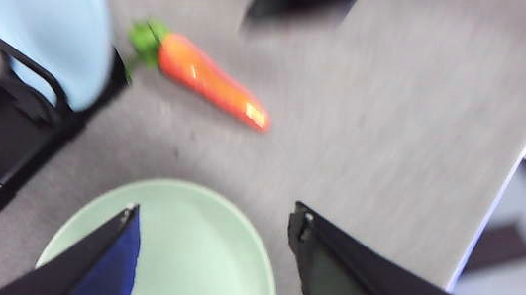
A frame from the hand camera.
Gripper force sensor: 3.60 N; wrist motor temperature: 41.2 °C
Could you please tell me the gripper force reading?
3.60 N
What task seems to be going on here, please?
Possibly handling the carrot or plate
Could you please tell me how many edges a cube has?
A cube has 12 edges.
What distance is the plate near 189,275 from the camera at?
~37.6 cm
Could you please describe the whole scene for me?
A grey surface holds an orange carrot with a green top and a pale green plate, with the dark gripper fingers reaching in at the bottom edge. At the upper left, a light blue rounded item sits by a black object that looks like a rack. A blurry dark shape is visible at the top, and the surface's edge can be seen on the right.
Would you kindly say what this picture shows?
It shows a gripper's view of a grey surface with a carrot, a pale green plate, and a light blue item by a black rack-like object.
